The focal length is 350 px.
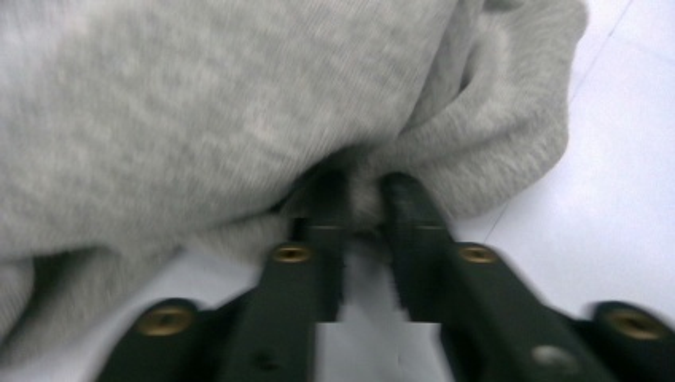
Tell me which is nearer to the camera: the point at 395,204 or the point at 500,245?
the point at 395,204

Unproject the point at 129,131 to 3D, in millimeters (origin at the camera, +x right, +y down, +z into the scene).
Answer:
(-50, -14, 84)

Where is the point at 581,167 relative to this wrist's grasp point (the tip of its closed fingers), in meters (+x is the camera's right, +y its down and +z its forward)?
(0.079, -0.015, 0.010)

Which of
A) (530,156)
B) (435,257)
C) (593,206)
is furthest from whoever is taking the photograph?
(593,206)

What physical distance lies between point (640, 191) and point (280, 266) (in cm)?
12.9

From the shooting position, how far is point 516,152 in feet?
0.31

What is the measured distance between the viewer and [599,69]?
142mm

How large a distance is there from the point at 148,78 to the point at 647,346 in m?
0.11

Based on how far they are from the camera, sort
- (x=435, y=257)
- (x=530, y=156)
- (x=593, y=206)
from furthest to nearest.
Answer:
1. (x=593, y=206)
2. (x=530, y=156)
3. (x=435, y=257)

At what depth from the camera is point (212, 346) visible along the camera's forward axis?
5.8 cm

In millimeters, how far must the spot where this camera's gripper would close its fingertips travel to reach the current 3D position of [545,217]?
61

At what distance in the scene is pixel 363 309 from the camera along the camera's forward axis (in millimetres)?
101

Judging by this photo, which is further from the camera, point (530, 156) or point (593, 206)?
point (593, 206)

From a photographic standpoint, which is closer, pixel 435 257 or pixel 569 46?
pixel 435 257

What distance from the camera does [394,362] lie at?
0.315 ft

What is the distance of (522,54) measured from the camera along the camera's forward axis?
100mm

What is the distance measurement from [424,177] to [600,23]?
131 millimetres

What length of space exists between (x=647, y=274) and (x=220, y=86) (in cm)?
13.8

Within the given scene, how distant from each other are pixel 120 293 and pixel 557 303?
0.402 feet

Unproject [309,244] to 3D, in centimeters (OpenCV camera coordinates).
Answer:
(-0.6, 1.1, 7.2)

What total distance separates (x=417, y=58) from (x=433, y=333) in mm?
75

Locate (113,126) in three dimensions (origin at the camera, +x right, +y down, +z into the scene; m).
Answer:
(-0.054, -0.016, 0.084)

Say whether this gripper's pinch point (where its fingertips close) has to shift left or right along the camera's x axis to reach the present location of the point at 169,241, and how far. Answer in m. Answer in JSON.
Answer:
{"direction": "left", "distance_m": 0.052}

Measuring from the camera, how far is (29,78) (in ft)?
0.27

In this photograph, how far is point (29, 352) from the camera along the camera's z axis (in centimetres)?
8.7

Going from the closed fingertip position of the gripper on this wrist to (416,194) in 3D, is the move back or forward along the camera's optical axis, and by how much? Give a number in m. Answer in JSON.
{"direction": "back", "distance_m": 0.027}

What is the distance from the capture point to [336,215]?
0.08 metres
